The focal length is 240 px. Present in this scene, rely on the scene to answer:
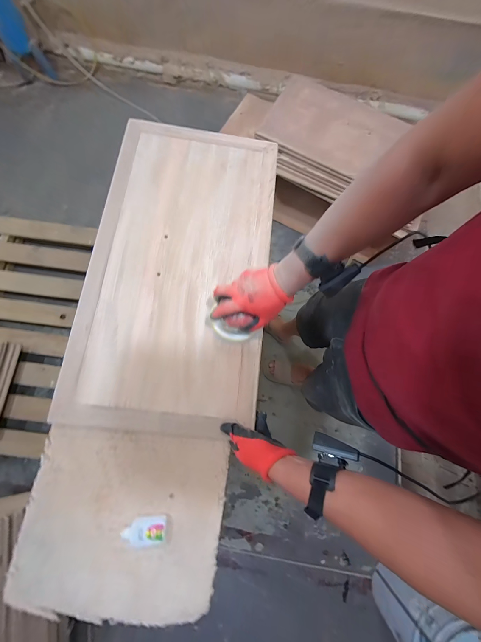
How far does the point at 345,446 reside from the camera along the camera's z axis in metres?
0.385

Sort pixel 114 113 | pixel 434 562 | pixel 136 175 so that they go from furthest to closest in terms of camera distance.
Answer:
pixel 114 113 → pixel 136 175 → pixel 434 562

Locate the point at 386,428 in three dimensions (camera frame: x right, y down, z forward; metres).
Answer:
(0.247, 0.182, 0.411)

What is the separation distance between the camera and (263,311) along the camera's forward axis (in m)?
0.437

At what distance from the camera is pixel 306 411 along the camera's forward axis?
124.2 cm

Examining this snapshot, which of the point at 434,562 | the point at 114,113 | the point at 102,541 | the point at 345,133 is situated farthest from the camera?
the point at 114,113

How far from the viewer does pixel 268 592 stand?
1.031 m

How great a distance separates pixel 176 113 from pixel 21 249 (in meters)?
1.329

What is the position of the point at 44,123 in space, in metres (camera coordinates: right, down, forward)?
(-1.165, -1.170, 1.445)

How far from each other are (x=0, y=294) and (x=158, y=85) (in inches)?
63.67

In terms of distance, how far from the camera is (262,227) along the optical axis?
1.954 ft

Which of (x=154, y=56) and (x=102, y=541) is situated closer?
(x=102, y=541)

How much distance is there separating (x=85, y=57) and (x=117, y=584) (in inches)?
103.06

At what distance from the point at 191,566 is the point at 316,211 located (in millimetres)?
1510

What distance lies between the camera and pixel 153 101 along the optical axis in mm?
1632

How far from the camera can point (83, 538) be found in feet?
1.455

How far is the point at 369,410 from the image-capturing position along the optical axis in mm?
426

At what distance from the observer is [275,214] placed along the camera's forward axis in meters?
1.405

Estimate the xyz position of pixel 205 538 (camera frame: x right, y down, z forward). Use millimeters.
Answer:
(-64, 405, 454)

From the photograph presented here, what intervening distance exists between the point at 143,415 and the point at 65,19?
2465 mm

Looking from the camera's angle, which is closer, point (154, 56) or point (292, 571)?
point (292, 571)

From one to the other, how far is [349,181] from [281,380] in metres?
0.936

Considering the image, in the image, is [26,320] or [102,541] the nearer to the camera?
[102,541]
